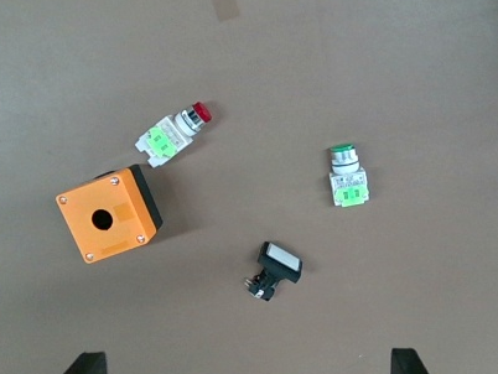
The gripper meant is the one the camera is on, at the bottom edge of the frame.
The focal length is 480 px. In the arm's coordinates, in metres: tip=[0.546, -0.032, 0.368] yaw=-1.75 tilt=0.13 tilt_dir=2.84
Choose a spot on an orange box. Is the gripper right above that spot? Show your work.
Orange box: at (112, 214)
Spot straight below the gripper: (278, 162)
Error right in the image ≈ -0.164 m
Error up in the image ≈ -0.038 m
Image right, in the arm's axes = (cos(yaw), sin(yaw)) = (cos(-1.75), sin(-1.75)) = (-0.178, -0.984)
Image up, in the arm's axes = (-sin(yaw), cos(yaw)) = (0.984, -0.178)
Move = error right × image right + error up × image up = -0.164 × (-0.178, -0.984) + (-0.038) × (0.984, -0.178) = (-0.008, 0.168) m
New position = tip + move = (0.546, -0.032) + (-0.008, 0.168) = (0.538, 0.136) m
Distance to move = √((-0.008)² + 0.168²) = 0.168 m
Lined up (within 0.02 m)? 0.168 ≥ 0.02, so no
